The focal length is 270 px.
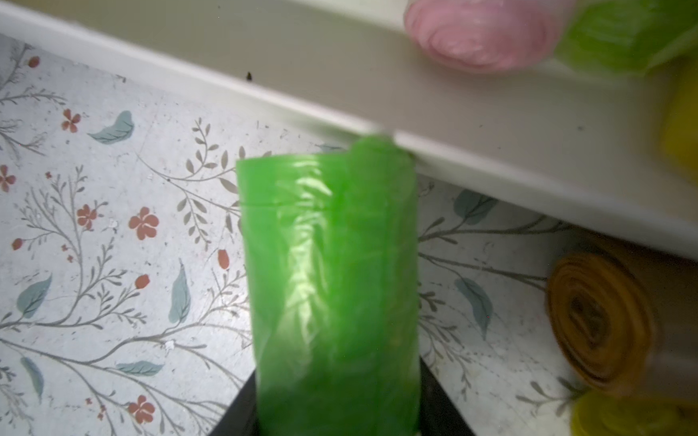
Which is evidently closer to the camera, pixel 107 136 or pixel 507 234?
pixel 507 234

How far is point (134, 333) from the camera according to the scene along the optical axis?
0.482 feet

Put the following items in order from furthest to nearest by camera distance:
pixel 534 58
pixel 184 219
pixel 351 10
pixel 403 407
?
pixel 184 219
pixel 351 10
pixel 534 58
pixel 403 407

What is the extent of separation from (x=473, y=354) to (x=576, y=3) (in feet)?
0.413

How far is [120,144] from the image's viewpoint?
0.142m

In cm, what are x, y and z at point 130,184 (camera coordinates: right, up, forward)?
(-11.7, 1.7, 14.2)

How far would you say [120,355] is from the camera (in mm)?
149

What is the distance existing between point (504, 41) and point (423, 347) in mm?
117

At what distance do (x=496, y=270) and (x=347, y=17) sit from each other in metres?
0.125

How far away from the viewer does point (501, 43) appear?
0.084 m

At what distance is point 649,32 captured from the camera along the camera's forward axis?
0.315 feet

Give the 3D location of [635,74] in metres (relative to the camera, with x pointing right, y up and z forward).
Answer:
(0.108, 0.050, 0.101)

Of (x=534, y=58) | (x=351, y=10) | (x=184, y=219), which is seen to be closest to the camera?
(x=534, y=58)

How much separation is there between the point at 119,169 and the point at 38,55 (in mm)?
78

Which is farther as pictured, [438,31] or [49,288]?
[49,288]

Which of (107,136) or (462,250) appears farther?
(107,136)

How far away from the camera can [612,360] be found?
3.40 inches

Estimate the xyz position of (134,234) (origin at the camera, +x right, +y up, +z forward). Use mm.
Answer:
(-115, -8, 144)

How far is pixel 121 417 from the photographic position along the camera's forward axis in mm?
151

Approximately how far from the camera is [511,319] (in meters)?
0.122

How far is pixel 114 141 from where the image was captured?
142 millimetres

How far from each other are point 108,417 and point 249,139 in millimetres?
166

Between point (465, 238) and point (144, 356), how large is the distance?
17.7cm
